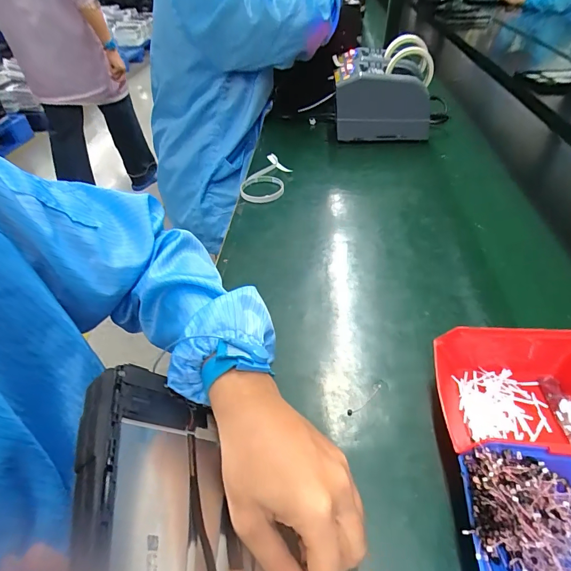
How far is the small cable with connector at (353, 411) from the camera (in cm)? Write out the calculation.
Opposite edges: (347, 416), (382, 382)
Real size ≈ 5.0 cm
Size in the image = √((382 − 347)² + (416 − 382)²) = 49 px
Focal length ≈ 370 px
Depth = focal length × real size / size in the image = 370 × 5.0 / 49 = 37.8 cm
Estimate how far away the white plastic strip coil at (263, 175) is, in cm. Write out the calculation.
Opposite edges: (277, 158), (241, 198)
Real size ≈ 10.6 cm
Size in the image = √((277 − 241)² + (198 − 158)²) = 54 px
Depth = focal length × real size / size in the image = 370 × 10.6 / 54 = 72.6 cm
